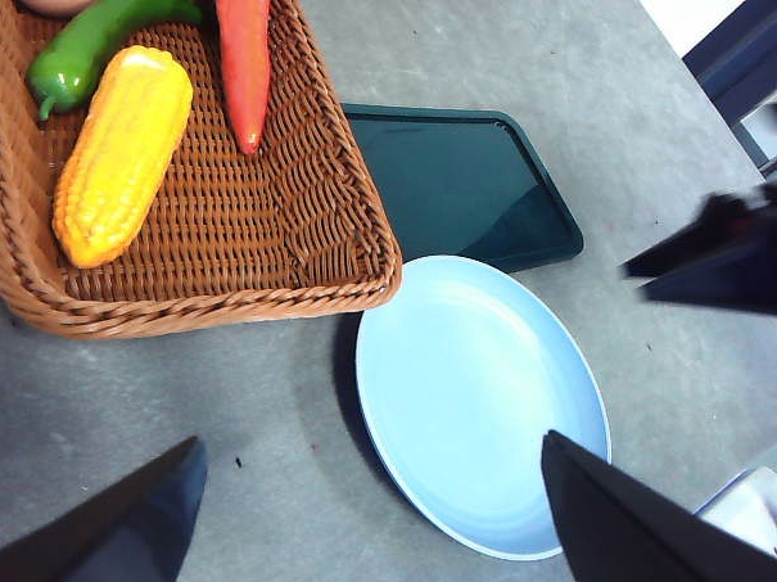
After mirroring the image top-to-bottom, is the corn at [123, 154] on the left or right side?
Left
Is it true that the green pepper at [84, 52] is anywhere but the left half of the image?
No
